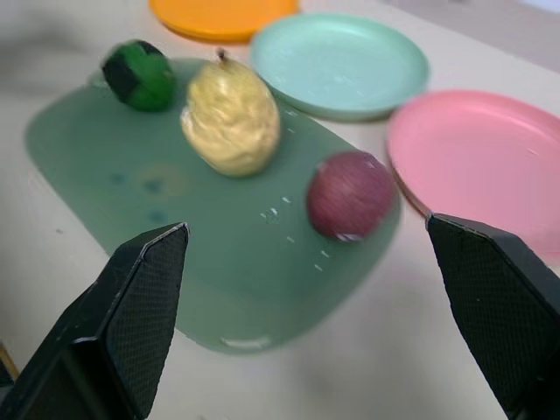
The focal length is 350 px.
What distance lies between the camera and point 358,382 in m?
0.195

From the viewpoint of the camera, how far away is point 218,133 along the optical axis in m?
0.234

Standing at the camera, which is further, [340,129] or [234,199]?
[340,129]

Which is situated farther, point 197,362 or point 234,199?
point 234,199

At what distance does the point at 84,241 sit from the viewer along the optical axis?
0.240 meters

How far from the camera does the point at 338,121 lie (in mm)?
337

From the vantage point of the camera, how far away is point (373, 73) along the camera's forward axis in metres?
0.391

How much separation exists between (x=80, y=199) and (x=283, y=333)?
0.598 feet

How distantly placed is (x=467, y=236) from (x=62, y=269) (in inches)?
9.44

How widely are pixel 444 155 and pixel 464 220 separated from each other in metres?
0.255

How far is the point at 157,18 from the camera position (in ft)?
1.491

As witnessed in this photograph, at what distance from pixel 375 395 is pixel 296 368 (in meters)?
0.046

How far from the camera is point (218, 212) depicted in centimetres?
26.0

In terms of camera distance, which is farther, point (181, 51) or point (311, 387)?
point (181, 51)

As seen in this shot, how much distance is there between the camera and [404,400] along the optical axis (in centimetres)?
18.9

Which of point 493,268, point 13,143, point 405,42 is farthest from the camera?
point 405,42

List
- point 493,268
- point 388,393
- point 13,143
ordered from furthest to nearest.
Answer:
1. point 13,143
2. point 388,393
3. point 493,268

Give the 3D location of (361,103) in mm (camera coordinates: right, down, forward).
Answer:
(87, -109, 354)

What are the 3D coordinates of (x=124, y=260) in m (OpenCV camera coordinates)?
(-0.031, 0.010, 0.071)

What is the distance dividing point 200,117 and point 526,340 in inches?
8.52

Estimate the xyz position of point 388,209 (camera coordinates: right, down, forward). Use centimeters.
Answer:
(7.2, 0.0, 22.2)

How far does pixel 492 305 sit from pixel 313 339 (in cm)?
14.9

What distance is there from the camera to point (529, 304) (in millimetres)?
62
